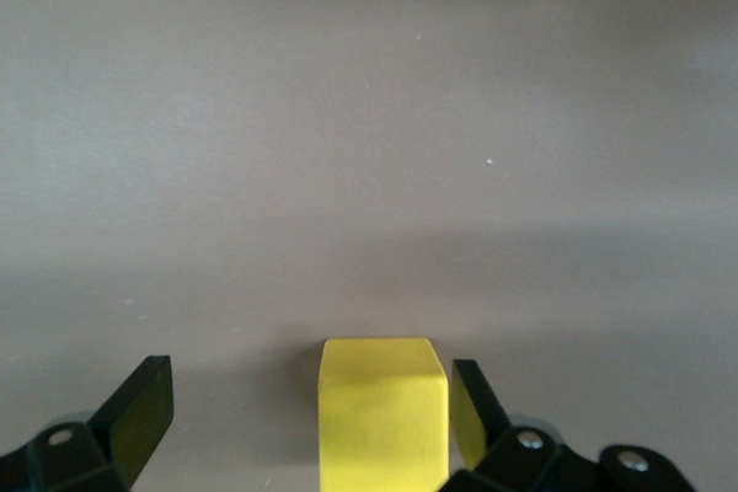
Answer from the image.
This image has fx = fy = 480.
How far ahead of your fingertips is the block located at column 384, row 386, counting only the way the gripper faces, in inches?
Estimated 0.6in.
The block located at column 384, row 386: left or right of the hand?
For the block located at column 384, row 386, it's right.
